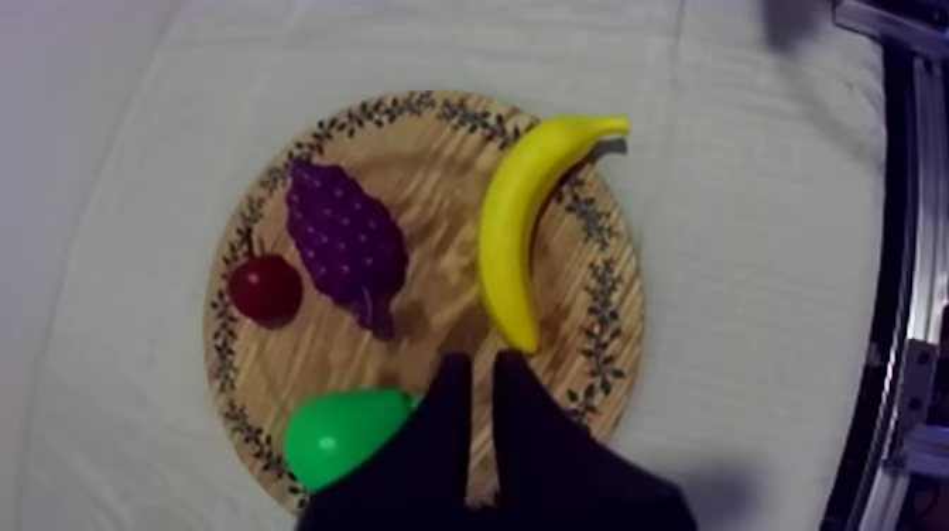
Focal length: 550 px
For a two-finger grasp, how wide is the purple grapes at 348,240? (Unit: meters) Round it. The purple grapes at 348,240: about 0.07 m.
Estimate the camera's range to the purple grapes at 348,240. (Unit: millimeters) Somewhere near 340 mm.
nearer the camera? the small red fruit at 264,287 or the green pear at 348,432 the green pear
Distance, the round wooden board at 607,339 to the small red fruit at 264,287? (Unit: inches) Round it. Looks like 9 in.
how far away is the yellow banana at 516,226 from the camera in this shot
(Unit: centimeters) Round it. 33 cm.
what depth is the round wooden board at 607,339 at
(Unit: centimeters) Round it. Somewhere near 33 cm.
